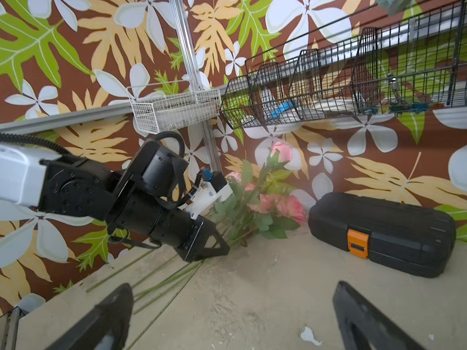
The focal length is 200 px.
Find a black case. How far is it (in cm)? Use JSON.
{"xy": [411, 232], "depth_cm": 36.4}
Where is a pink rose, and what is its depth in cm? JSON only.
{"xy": [296, 208], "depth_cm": 58.6}
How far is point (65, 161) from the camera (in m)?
0.248
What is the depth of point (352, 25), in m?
0.421
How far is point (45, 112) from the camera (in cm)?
53.0
